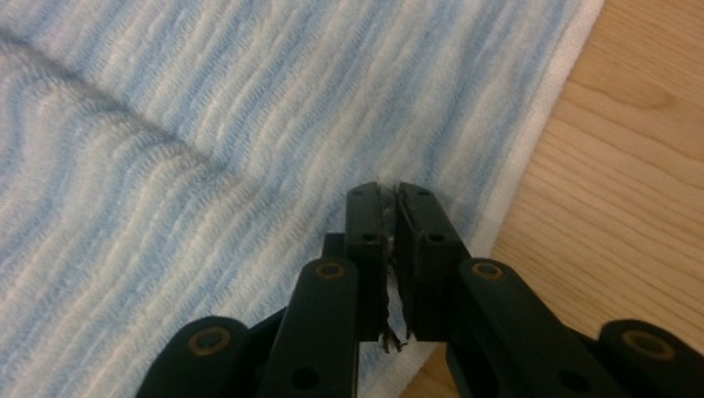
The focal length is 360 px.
**Question:** Distance of the point at x=308, y=30 relative to the towel @ x=208, y=125? Measure in centimeters.
**Answer:** 4.4

**Question:** How distant is the point at x=369, y=153 from the point at x=342, y=155? Measure in centimeters.
**Answer:** 0.8

**Question:** What's the distance to the point at x=369, y=153 from the camera position? Measure in centimeters.
**Answer:** 11.4

**Question:** Can you tell how far the point at x=440, y=168 is from the camera? Measure in centimeters.
**Answer:** 11.3

